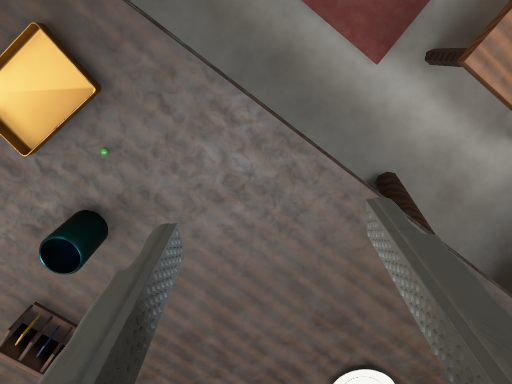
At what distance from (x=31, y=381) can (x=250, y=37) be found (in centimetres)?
132.8

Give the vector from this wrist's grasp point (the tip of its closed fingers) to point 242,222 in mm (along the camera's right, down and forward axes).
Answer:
(-38, 53, 697)

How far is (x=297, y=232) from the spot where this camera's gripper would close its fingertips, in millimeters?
712

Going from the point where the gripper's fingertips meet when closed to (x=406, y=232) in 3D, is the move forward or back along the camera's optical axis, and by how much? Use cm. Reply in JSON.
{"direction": "back", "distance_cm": 4.0}

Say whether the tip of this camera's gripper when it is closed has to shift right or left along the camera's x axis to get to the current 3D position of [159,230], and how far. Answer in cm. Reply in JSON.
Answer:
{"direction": "left", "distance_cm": 4.8}

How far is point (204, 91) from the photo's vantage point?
767mm

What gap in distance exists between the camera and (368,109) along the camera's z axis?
5.075 feet

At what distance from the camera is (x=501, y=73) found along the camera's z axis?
1.111 m

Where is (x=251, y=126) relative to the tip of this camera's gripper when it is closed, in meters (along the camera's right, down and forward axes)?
(-0.016, -0.151, 0.622)

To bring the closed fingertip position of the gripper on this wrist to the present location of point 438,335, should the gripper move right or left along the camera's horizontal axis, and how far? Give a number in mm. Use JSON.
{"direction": "right", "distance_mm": 39}

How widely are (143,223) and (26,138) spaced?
0.301 m

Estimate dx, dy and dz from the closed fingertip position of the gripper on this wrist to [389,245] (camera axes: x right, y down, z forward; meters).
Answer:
(0.038, 0.002, -0.038)

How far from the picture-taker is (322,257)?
890 mm

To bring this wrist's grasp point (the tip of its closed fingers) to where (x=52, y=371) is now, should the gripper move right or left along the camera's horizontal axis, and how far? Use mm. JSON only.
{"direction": "left", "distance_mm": 55}

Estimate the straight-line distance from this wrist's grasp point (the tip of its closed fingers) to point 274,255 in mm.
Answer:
737

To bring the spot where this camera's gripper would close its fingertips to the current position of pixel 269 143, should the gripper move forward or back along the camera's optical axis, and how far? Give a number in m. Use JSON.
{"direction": "forward", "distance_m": 0.633}

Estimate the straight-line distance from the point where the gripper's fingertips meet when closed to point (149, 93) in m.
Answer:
0.679

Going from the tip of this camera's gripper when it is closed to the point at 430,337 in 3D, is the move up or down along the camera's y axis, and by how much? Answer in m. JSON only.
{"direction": "down", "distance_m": 0.023}

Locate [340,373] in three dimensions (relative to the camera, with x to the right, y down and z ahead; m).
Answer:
(0.223, 0.480, 1.008)

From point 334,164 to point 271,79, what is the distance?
80.9 centimetres
